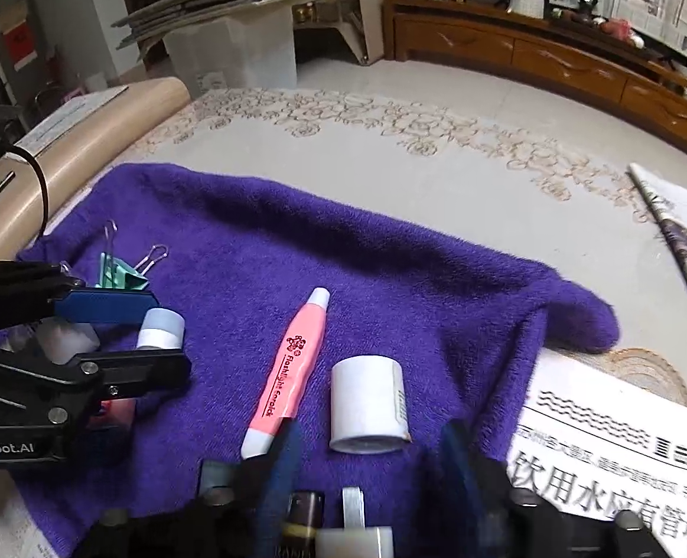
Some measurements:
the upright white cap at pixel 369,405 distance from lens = 11.9 centimetres.
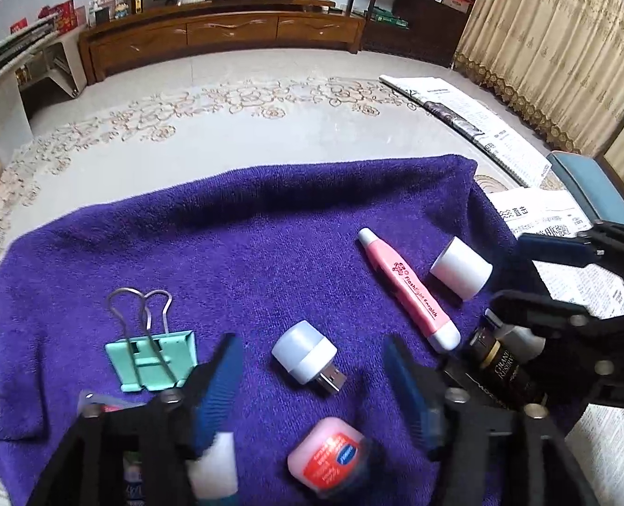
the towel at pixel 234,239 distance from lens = 16.4 centimetres.
